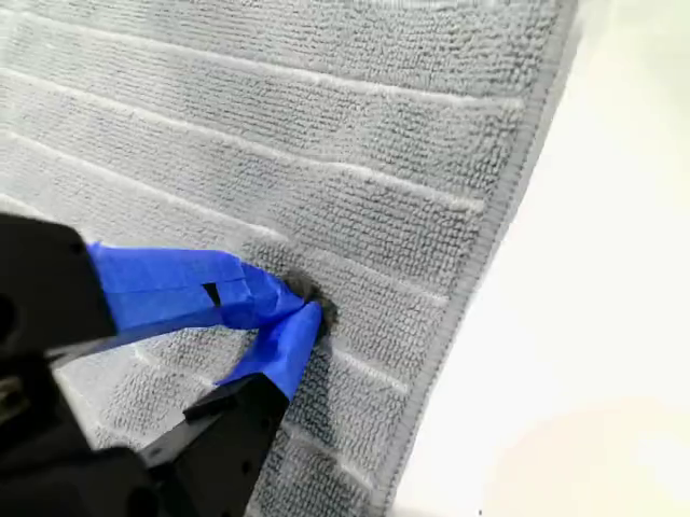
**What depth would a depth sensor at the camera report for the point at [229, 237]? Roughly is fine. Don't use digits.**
Six inches

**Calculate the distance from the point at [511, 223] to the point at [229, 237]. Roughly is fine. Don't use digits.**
Three inches

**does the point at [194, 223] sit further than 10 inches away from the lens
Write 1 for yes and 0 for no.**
0

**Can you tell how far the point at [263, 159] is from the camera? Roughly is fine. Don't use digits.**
Six inches

